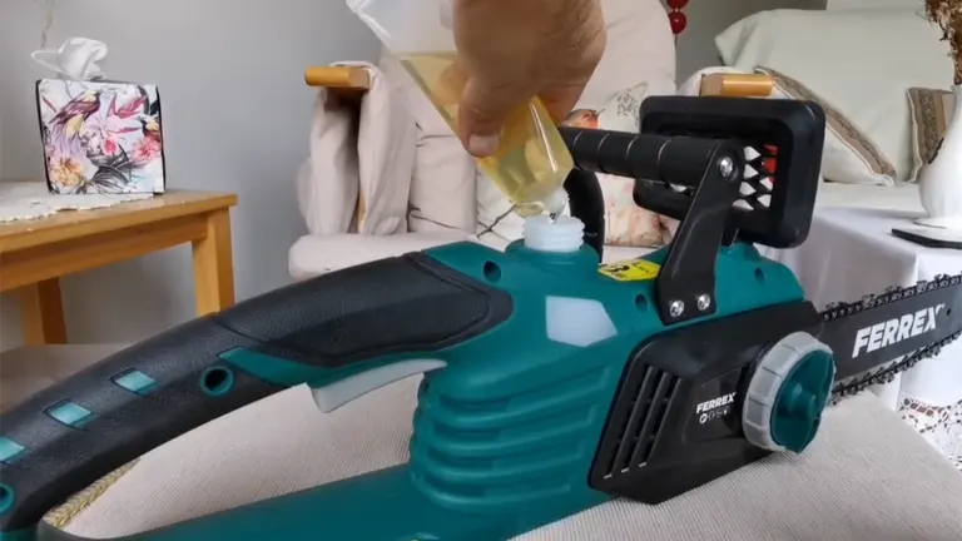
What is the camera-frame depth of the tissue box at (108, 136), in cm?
110.1
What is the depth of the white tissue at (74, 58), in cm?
110.1
